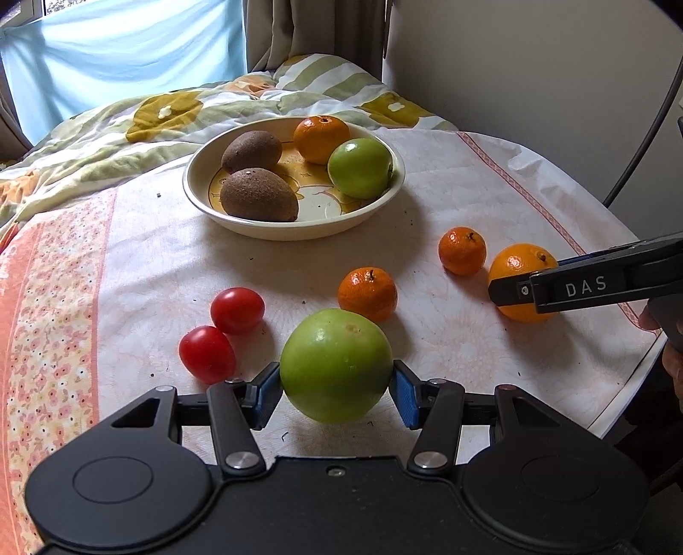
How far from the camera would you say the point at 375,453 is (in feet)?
0.51

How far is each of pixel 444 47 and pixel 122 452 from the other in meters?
1.27

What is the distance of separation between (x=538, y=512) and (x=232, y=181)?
0.24 metres

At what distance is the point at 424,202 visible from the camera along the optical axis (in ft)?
0.94

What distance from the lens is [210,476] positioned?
0.177 ft

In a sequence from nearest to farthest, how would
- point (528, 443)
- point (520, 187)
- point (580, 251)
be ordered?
point (528, 443) → point (580, 251) → point (520, 187)

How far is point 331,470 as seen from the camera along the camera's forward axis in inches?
2.41

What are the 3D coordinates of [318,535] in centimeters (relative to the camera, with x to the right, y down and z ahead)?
(-0.3, 4.0, 4.2)

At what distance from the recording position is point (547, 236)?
0.909ft

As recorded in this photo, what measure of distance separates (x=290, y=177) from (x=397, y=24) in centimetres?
126.3

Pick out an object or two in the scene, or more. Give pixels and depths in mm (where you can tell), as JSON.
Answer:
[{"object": "cream bowl", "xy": [239, 222], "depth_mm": 203}, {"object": "floral pink band", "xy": [47, 308]}, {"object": "green apple", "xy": [360, 167], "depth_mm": 239}]

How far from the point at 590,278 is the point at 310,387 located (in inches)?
5.04

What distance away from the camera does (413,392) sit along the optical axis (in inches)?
4.14

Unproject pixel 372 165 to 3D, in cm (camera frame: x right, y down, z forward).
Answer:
(2.8, -10.4, 23.9)

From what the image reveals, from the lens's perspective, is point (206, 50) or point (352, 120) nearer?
point (352, 120)

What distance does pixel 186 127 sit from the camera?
68.3 centimetres

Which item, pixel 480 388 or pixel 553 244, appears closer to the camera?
pixel 480 388

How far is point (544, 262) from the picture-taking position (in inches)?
7.17
